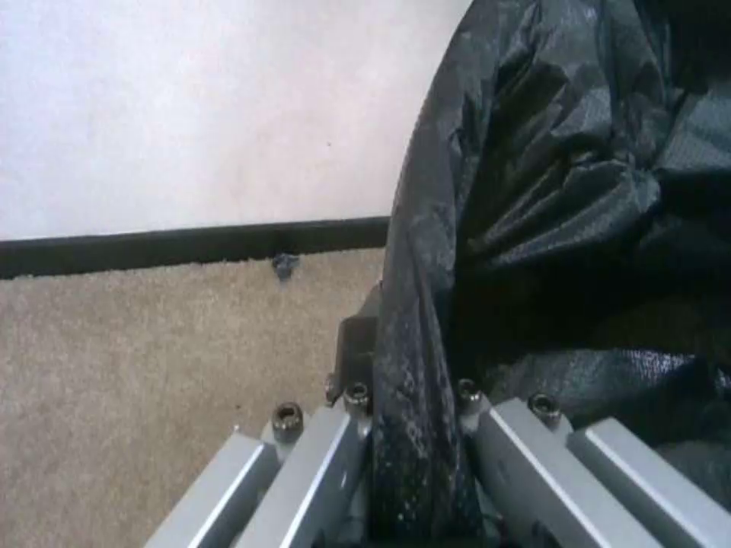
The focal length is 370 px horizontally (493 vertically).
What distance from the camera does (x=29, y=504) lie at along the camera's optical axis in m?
0.415

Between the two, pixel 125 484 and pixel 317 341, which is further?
pixel 317 341

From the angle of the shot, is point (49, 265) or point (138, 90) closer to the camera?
point (138, 90)

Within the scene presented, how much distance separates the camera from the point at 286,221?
622 millimetres

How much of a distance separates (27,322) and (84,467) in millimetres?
196

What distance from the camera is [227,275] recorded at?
61.2 cm

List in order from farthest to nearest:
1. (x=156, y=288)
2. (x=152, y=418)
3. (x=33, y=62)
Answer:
1. (x=156, y=288)
2. (x=152, y=418)
3. (x=33, y=62)

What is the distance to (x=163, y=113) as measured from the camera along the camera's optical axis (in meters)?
0.457

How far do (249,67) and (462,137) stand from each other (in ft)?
1.318

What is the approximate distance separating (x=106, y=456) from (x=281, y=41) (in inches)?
17.11

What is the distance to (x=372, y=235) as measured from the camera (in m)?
0.689

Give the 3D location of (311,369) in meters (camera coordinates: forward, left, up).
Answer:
(0.562, 0.079, -0.104)

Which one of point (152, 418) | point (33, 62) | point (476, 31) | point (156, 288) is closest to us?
point (476, 31)

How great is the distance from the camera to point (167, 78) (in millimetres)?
433

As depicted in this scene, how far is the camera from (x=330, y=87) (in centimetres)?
49.4

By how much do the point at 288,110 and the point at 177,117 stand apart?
0.456 ft

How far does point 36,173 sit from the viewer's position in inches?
18.19

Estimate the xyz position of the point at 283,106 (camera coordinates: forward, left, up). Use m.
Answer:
(0.494, 0.107, 0.172)

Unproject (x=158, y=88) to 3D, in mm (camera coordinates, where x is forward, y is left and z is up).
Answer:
(438, 245, 169)

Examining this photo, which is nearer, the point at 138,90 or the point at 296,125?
the point at 138,90

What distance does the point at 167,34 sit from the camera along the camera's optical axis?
0.405 meters

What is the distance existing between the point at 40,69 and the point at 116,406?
0.308 metres

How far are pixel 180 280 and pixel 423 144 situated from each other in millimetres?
565
